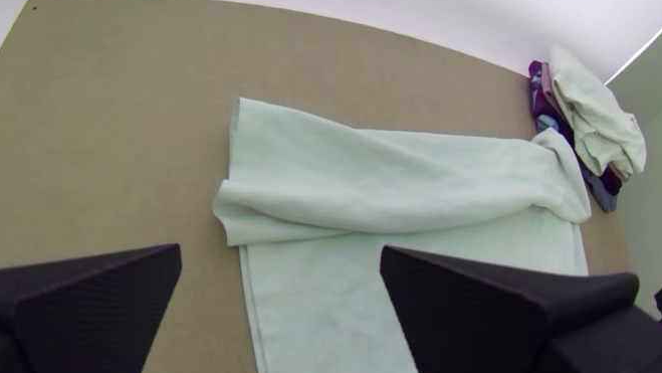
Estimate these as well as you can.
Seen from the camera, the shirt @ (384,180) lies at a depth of 36.6 centimetres.
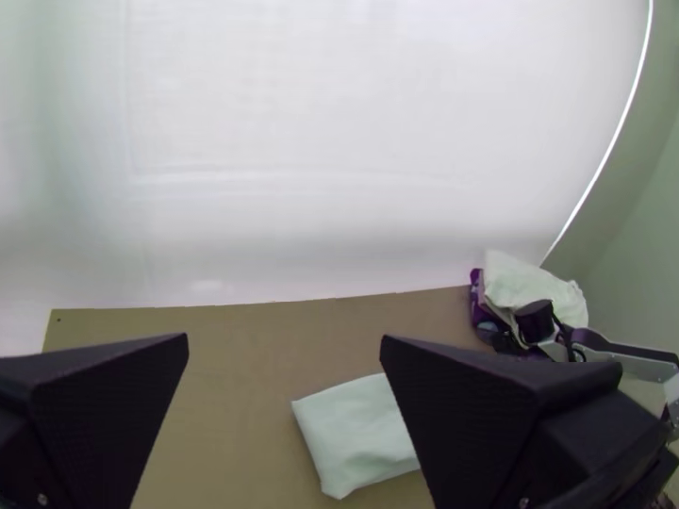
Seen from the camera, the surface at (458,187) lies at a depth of 63.7 centimetres.
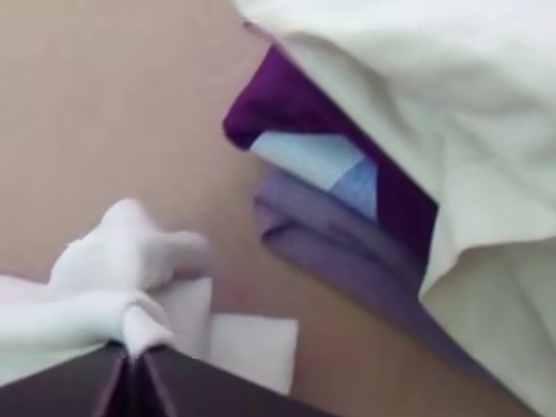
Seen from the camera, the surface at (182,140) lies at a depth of 25.5 centimetres.
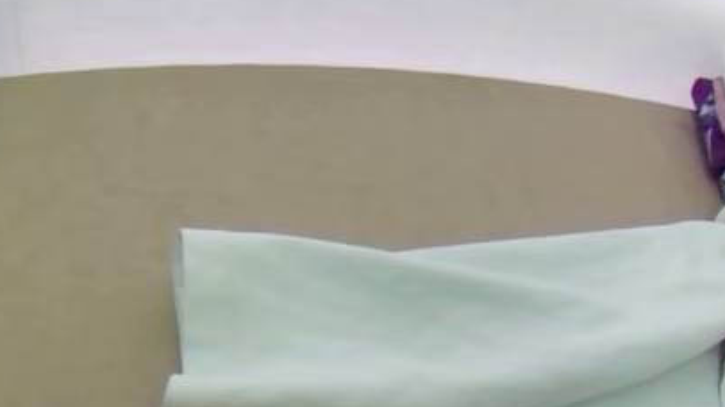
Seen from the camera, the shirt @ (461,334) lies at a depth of 35.6 centimetres.
